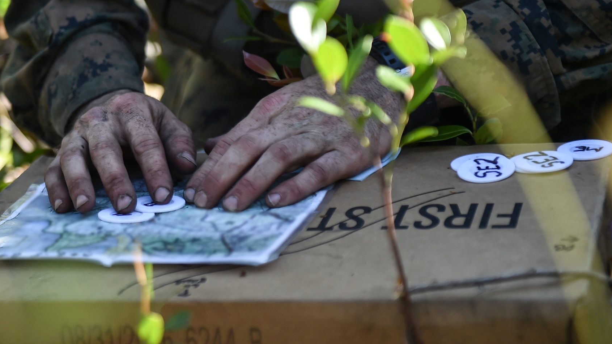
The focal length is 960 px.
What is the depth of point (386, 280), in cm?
60.4
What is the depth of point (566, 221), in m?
0.640
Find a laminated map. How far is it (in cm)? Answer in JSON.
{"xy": [152, 234], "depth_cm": 69.0}
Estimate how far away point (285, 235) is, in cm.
67.1
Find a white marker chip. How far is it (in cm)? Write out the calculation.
Position in the image: (542, 161)
Edges: (513, 162), (572, 160)
Size in the image = √((572 − 513)² + (162 − 160)²) = 59 px
Real size ≈ 4.4 cm
Distance from the camera = focal length × real size / size in the image = 960 × 4.4 / 59 = 71.6 cm
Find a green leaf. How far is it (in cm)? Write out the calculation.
Position in the image: (356, 60)
Edges: (342, 88), (368, 34)
Size in the image = √((368 − 342)² + (88 − 34)²) = 60 px
Real size ≈ 3.1 cm
Distance from the camera = focal length × real size / size in the image = 960 × 3.1 / 60 = 49.6 cm
